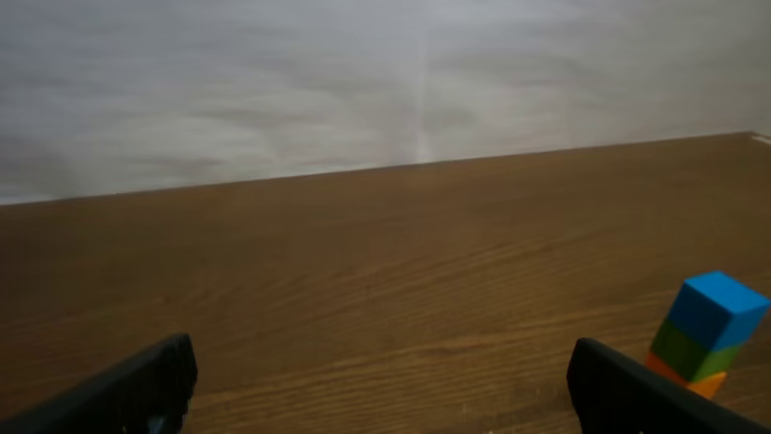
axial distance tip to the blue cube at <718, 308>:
3.9 inches
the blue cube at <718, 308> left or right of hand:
right
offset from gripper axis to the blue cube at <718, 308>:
7.1 inches right and 2.4 inches down
